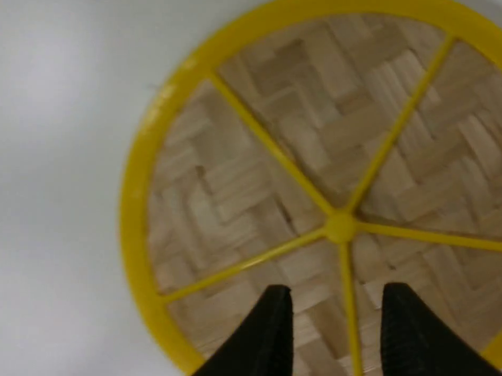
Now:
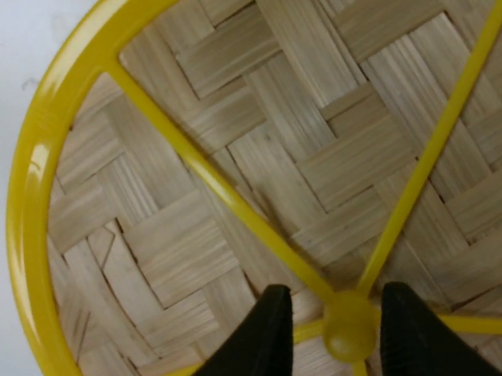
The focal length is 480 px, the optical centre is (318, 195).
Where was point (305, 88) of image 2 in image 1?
[323, 88]
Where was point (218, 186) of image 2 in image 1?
[267, 143]
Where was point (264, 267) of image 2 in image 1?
[290, 194]
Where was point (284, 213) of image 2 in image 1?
[306, 161]
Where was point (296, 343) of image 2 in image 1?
[309, 248]
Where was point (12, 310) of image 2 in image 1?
[115, 234]
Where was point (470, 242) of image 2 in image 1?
[418, 183]
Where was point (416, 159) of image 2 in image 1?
[388, 130]
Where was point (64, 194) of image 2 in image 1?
[167, 152]
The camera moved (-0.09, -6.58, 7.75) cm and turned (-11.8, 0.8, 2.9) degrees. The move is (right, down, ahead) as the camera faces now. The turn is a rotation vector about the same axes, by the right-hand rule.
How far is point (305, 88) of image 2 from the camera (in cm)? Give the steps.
In image 1: (323, 88)
Lens distortion: small
With the camera's turn undone = (323, 88) rotated by (11.8, -0.8, -2.9) degrees = (308, -22)
Disparity in y = -22 - 88 = -110 px
Pixels from centre = -22 - 195 = -217 px
Depth = (focal length · move down - pixels from centre · move ahead) / disparity = (480 · (-6.58) - (-217) · 7.75) / (-110) = (-3158.4 - (-1681.75)) / (-110) = -1476.65 / (-110) = 13.4 cm
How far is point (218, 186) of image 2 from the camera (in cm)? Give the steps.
In image 1: (267, 143)
Lens distortion: small
With the camera's turn undone = (267, 143) rotated by (11.8, -0.8, -2.9) degrees = (252, 42)
Disparity in y = 42 - 186 = -144 px
Pixels from centre = 42 - 195 = -153 px
Depth = (focal length · move down - pixels from centre · move ahead) / disparity = (480 · (-6.58) - (-153) · 7.75) / (-144) = (-3158.4 - (-1185.75)) / (-144) = -1972.65 / (-144) = 13.7 cm
